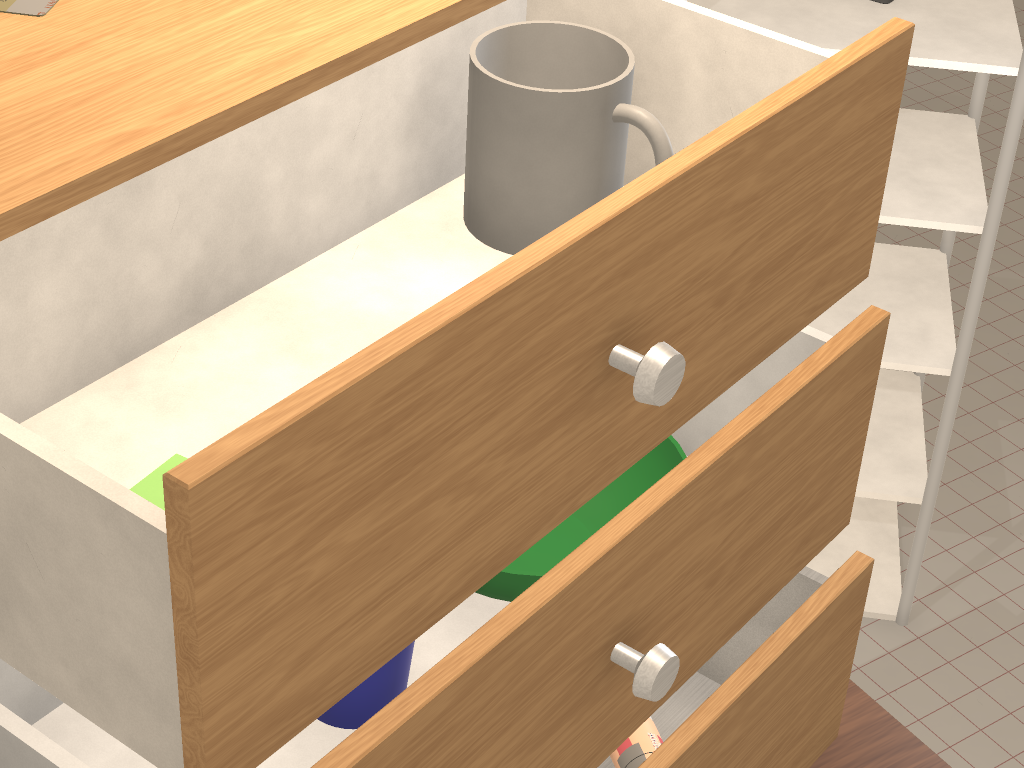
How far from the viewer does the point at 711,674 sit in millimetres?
1210

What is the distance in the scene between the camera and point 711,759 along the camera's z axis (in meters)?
0.999

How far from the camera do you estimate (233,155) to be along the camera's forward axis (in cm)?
90.9

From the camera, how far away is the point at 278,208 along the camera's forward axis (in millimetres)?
953

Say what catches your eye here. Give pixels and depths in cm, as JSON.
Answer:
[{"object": "mug", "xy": [547, 132], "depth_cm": 96.1}]

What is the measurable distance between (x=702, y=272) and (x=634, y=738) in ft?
1.265

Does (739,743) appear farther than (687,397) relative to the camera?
Yes

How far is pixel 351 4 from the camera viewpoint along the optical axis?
876 millimetres

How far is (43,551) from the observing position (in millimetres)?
680

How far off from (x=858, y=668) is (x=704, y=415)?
4.794ft

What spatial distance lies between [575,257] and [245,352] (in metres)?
0.239

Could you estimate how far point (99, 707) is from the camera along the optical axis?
0.706 meters

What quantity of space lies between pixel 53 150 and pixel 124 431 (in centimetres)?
16.3

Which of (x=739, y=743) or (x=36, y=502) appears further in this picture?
(x=739, y=743)

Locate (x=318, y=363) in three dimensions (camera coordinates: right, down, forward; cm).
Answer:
(-9.5, -1.0, 91.4)

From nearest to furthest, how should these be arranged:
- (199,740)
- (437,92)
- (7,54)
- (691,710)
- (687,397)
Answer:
(199,740) < (7,54) < (687,397) < (437,92) < (691,710)

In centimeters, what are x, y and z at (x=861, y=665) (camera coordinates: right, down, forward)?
(46.6, 37.5, 249.2)

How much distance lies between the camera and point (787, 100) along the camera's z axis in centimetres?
84.6
